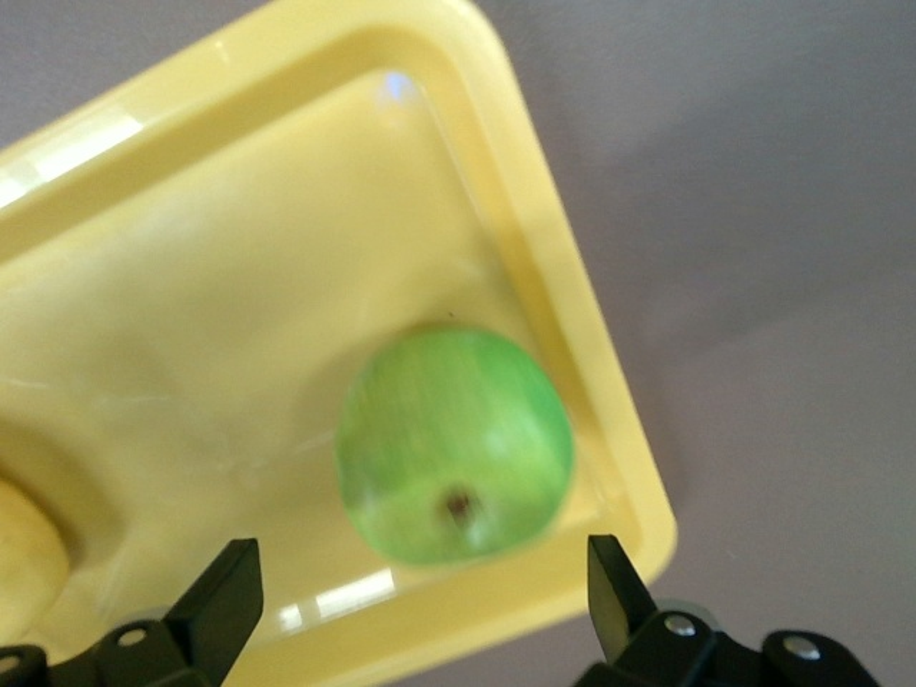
**How broad is the apple?
(A) 3 cm (B) 7 cm**
B

